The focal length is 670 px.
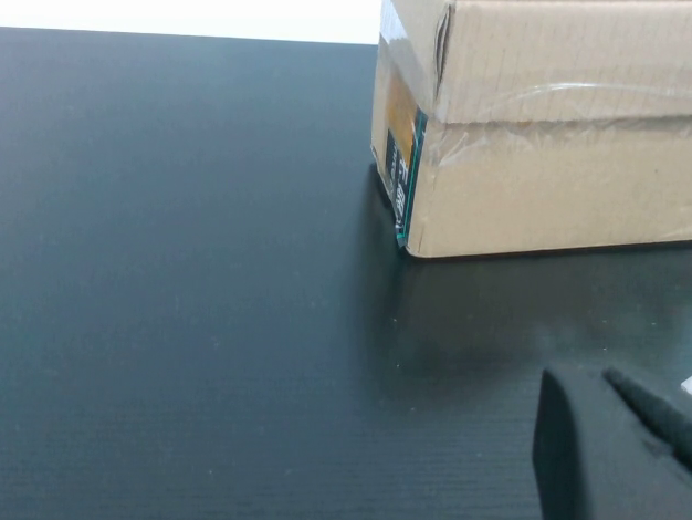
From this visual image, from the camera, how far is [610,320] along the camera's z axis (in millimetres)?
324

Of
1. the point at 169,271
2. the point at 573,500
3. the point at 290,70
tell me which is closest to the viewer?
the point at 573,500

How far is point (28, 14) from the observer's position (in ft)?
1.87

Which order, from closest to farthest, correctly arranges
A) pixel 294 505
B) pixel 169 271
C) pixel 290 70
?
pixel 294 505 < pixel 169 271 < pixel 290 70

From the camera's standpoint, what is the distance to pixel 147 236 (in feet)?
1.18

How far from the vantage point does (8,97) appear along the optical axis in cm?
47.5

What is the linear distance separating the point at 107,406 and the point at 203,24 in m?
0.41

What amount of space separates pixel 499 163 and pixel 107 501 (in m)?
0.22

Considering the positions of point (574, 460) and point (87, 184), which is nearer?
point (574, 460)

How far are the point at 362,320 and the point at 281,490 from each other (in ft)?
0.31

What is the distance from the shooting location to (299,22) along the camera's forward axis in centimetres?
58.3

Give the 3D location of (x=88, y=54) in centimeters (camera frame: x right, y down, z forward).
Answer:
(-20.5, -16.4, 53.8)

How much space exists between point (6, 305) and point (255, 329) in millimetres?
119

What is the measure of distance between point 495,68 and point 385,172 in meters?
0.12

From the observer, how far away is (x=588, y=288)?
0.34 metres

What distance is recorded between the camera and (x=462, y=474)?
255 mm

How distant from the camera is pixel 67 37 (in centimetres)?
56.5

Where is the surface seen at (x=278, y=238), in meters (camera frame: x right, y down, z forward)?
(-0.037, -0.012, 0.362)

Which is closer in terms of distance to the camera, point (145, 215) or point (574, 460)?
point (574, 460)

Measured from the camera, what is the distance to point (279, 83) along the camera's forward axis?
50.9 centimetres

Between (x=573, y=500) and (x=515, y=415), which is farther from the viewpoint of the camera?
(x=515, y=415)

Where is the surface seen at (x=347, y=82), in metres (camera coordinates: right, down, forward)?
(0.001, -0.136, 0.513)

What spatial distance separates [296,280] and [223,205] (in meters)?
0.08
